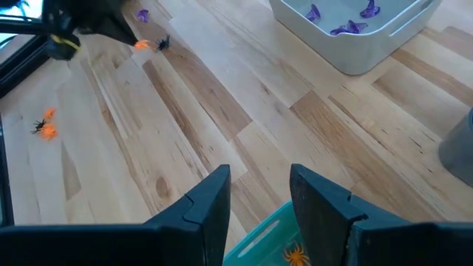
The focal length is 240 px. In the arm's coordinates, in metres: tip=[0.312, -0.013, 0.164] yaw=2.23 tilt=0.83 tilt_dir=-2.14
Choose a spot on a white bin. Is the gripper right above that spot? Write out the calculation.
White bin: pixel (353, 52)
Spot straight below the gripper: (306, 210)
Gap right in the image ≈ 0.070 m
Gap up in the image ≈ 0.153 m
Image right, in the arm's axes = (cos(yaw), sin(yaw)) = (cos(2.23), sin(2.23)) = (-0.612, 0.790)
Image up, in the arm's axes = (-sin(yaw), cos(yaw)) = (-0.790, -0.612)
Move = gap right · image right + gap up · image up = 0.070 · (-0.612, 0.790) + 0.153 · (-0.790, -0.612) = (-0.164, -0.038) m
New position = tip + move = (0.312, -0.013) + (-0.164, -0.038) = (0.148, -0.051) m
Distance to move = √((-0.164)² + (-0.038)²) = 0.168 m
Lined up (within 0.02 m)? 0.168 ≥ 0.02, so no
